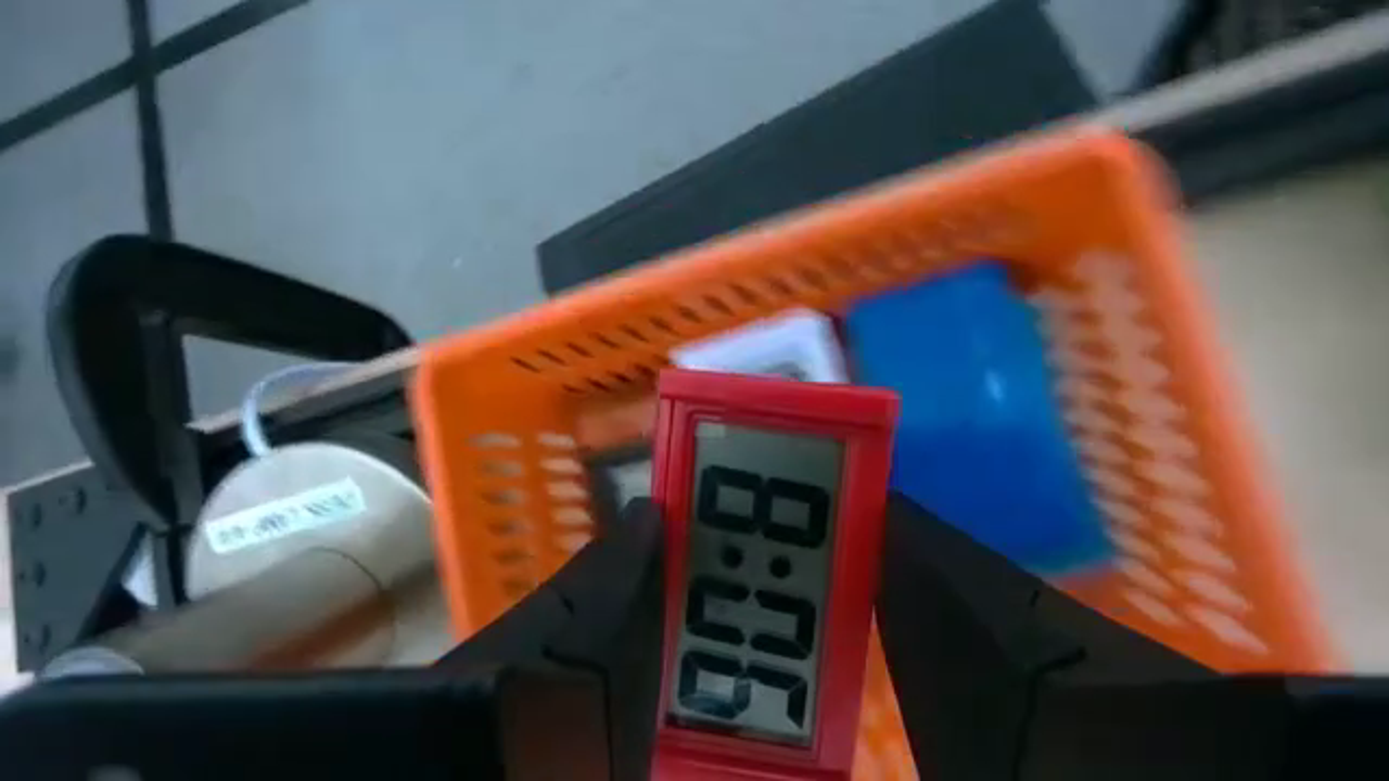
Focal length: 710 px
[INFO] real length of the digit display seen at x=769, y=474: 0.042 m.
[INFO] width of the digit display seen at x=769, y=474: 0.019 m.
